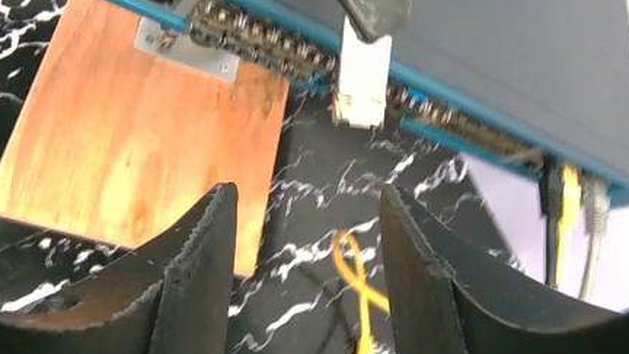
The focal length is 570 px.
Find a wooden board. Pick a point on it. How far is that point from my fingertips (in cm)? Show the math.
Where the fingertips would meet: pixel (307, 198), depth ≈ 14.9 cm
Wooden board: pixel (125, 133), depth ≈ 48.9 cm
Forward = object depth − fingertip depth = 48.9 − 14.9 = 34.0 cm
Right of the fingertips ≈ -16.0 cm
Down from the fingertips ≈ -1.2 cm
Total distance = √(forward² + right² + down²) = √(34.0² + (-16.0)² + (-1.2)²) = 37.6 cm
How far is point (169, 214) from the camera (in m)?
0.485
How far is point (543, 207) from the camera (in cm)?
30.3
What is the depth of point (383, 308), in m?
0.567
